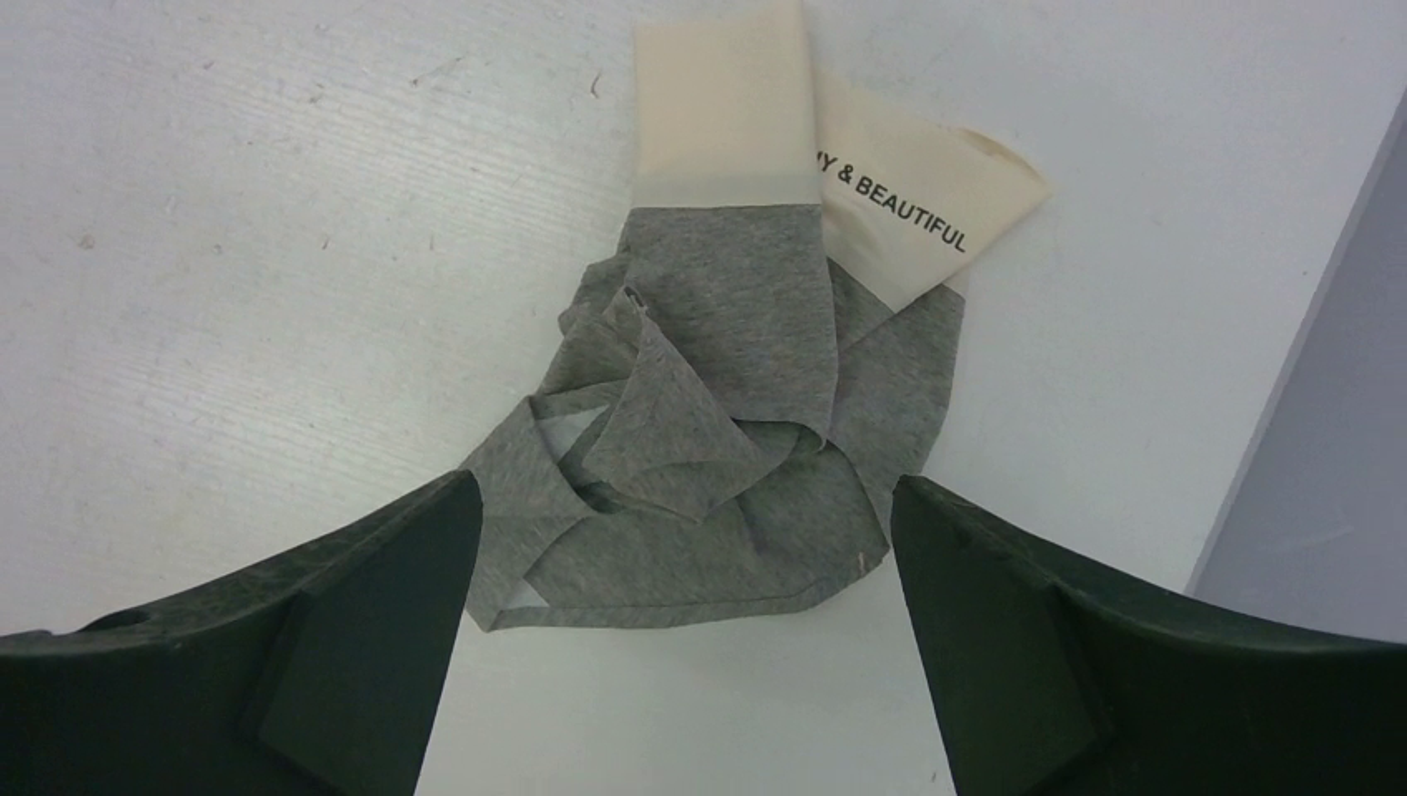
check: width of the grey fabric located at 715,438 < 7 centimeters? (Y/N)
N
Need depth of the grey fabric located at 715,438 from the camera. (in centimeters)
It's about 23.8 centimeters away.
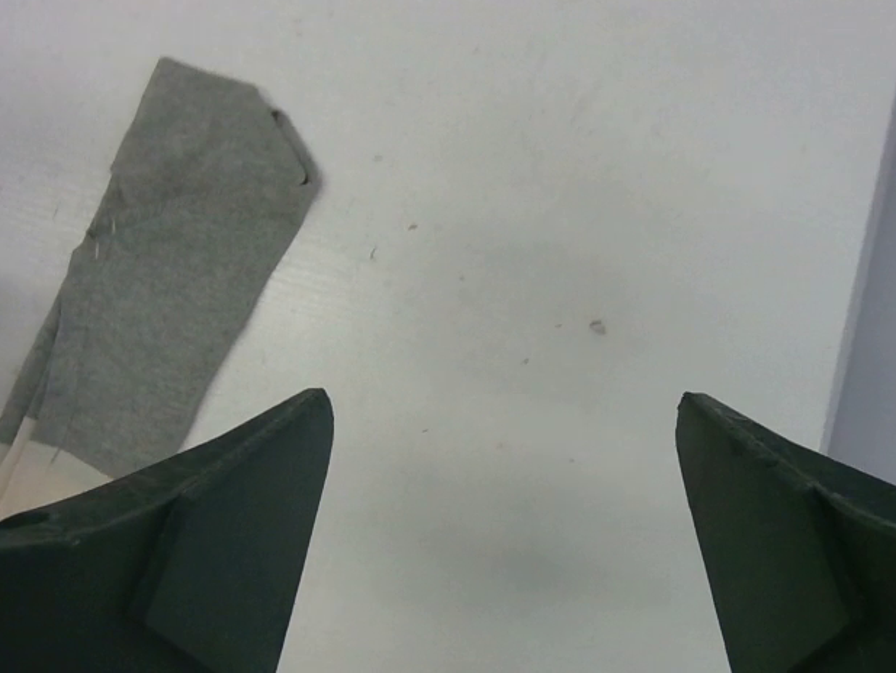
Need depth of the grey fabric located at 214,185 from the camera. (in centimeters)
It's about 35.3 centimeters away.
